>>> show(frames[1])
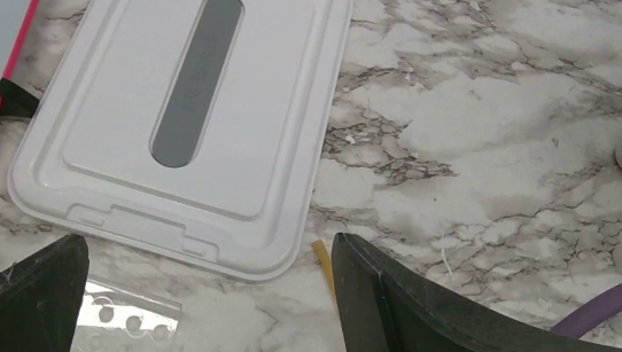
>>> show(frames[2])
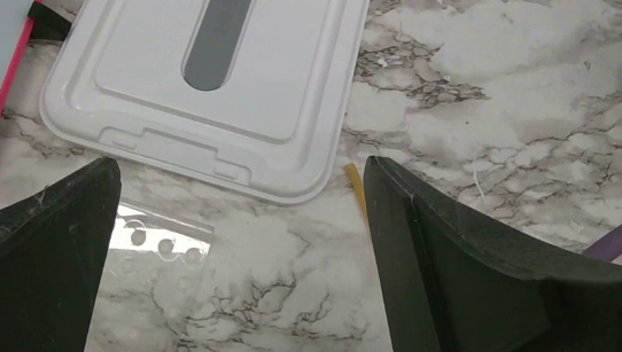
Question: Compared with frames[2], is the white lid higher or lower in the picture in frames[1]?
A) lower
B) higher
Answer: A

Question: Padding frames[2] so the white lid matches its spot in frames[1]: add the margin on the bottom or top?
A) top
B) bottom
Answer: A

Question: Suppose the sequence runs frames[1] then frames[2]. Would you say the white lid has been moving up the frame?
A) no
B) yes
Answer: B

